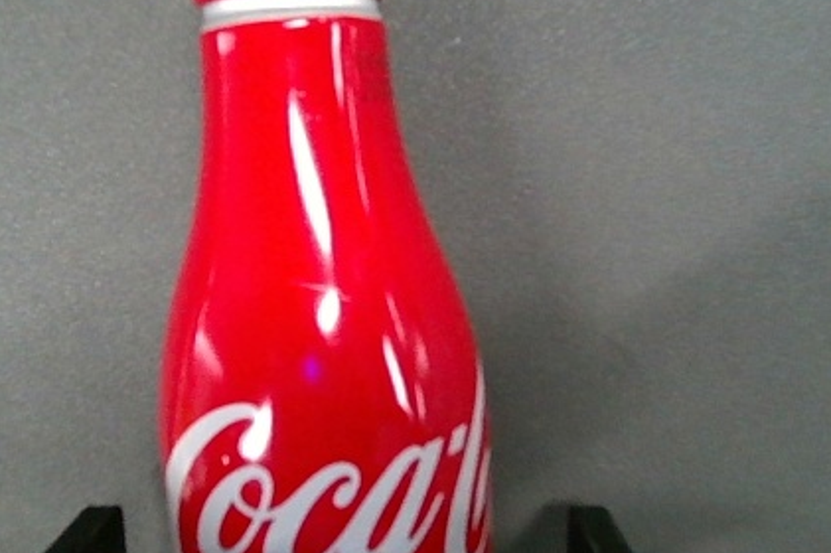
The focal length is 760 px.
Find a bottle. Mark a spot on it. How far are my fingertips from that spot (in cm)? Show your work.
Where the fingertips would meet: at (338, 521), depth ≈ 15.5 cm
Bottle: at (320, 378), depth ≈ 9.8 cm
Forward = object depth - fingertip depth = 9.8 - 15.5 = -5.7 cm
Right of the fingertips ≈ 0.1 cm
Down from the fingertips ≈ -3.8 cm
Straight-line distance = √(forward² + right² + down²) = √((-5.7)² + 0.1² + (-3.8)²) = 6.9 cm
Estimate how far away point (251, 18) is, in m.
0.102
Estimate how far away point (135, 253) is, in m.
0.146
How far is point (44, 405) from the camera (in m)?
0.152
